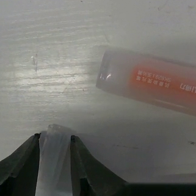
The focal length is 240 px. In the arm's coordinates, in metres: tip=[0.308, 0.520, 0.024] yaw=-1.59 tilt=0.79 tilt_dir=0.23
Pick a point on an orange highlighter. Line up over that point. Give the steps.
Orange highlighter: at (174, 87)
Where the gripper would land: (54, 142)
Offset right in the picture ~ 0.066 m
Offset up in the picture ~ 0.035 m
Picture right, in the arm's axes = (cos(yaw), sin(yaw)) = (cos(-1.59), sin(-1.59)) = (-0.019, -1.000)
Picture up, in the arm's axes = (-sin(yaw), cos(yaw)) = (1.000, -0.019)
Move = offset right * picture right + offset up * picture up = 0.066 * (-0.019, -1.000) + 0.035 * (1.000, -0.019) = (0.034, -0.067) m
New position = tip + move = (0.308, 0.520) + (0.034, -0.067) = (0.342, 0.453) m
Length of the move = sqrt(0.034**2 + (-0.067)**2) = 0.075 m
Already lined up (within 0.02 m)? 0.075 >= 0.02, so no
